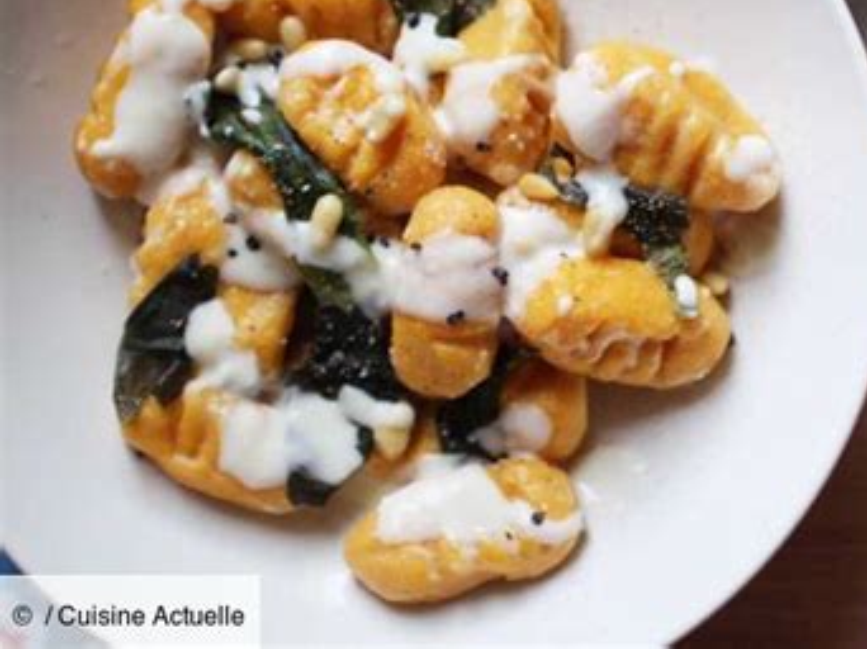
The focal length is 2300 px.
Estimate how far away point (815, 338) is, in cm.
52.3
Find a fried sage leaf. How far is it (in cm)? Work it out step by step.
Location: (287, 178)
Opposite edges: (216, 92), (353, 305)
Size in the image = √((353 - 216)² + (305 - 92)²) = 253 px
Physical size ≈ 5.8 cm
Depth = focal length · physical size / size in the image = 2300 · 5.8 / 253 = 52.7 cm
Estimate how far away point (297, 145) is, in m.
0.52
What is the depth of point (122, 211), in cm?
55.0
